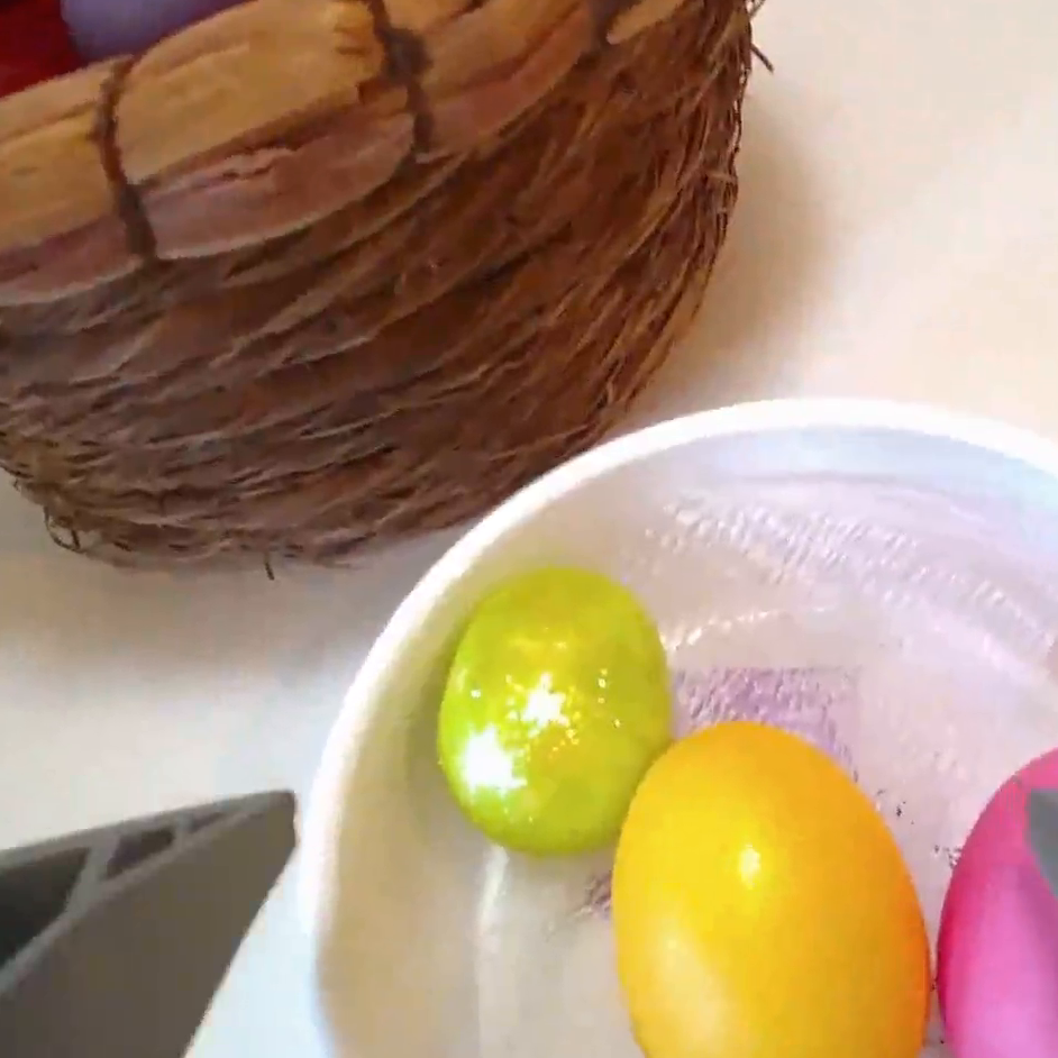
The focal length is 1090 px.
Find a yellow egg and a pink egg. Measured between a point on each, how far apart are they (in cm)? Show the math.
Yellow egg: at (765, 913), depth ≈ 13.0 cm
Pink egg: at (1045, 1052), depth ≈ 12.4 cm
Difference in the image plane ≈ 3.7 cm
Depth difference = 13.0 - 12.4 = 0.6 cm
Distance = √(difference in the image plane² + depth difference²) = √(3.7² + 0.6²) = 3.7 cm
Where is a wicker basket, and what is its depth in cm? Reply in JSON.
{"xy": [295, 280], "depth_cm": 16.6}
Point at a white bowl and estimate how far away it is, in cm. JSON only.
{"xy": [955, 596], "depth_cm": 18.4}
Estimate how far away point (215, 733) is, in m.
0.220
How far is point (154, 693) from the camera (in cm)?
22.8
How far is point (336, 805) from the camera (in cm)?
14.9
